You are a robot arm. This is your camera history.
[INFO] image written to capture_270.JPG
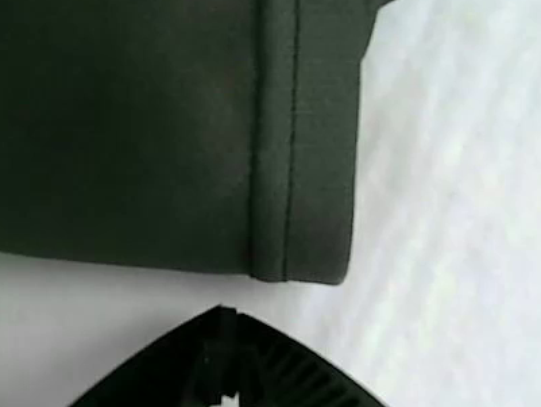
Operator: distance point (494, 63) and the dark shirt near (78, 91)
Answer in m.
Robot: approximately 0.091 meters
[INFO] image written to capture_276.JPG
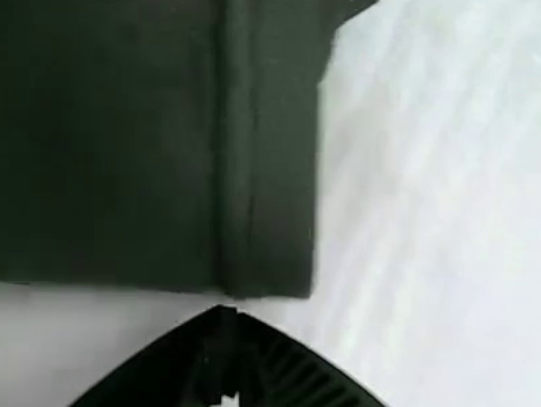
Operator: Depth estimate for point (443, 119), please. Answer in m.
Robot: approximately 0.140 meters
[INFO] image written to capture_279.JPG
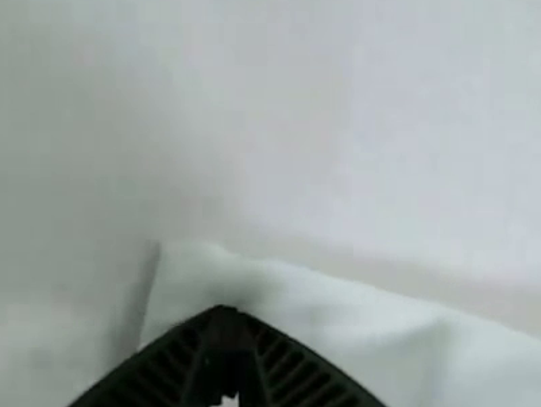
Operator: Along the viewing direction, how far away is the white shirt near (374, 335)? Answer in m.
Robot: approximately 0.140 meters
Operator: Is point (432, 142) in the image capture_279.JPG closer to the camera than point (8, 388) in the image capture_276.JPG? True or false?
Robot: true
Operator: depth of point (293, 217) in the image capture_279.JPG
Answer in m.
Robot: approximately 0.130 meters
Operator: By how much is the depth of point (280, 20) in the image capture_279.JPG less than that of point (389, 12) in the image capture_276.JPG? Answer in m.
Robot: 0.021 meters
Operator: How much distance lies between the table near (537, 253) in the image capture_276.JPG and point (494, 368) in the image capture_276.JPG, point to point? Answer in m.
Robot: approximately 0.028 meters
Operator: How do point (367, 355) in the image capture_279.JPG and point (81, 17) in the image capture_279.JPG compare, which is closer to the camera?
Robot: point (81, 17) in the image capture_279.JPG
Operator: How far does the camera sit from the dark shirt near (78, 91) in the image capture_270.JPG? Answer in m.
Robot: approximately 0.129 meters
